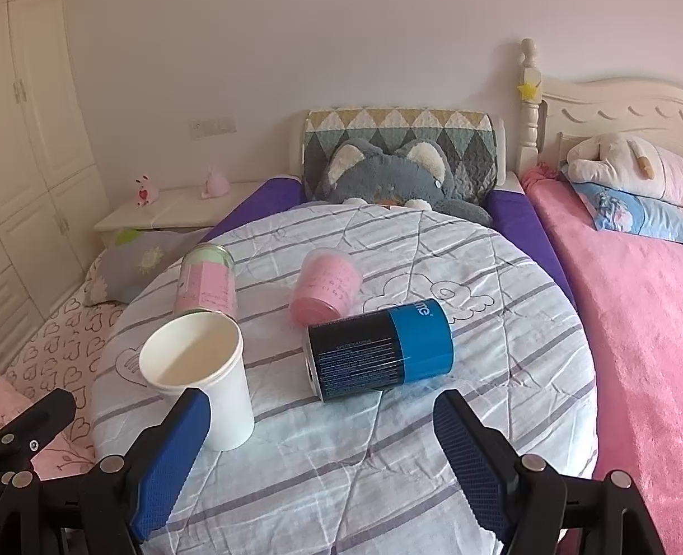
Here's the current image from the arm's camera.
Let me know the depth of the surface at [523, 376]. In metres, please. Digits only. 0.267
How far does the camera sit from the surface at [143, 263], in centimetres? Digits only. 111.3
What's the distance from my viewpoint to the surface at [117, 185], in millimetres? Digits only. 1705
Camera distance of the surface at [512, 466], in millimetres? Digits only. 68
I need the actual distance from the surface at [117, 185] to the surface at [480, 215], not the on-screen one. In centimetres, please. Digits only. 193.1
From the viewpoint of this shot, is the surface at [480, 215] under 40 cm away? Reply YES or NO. NO
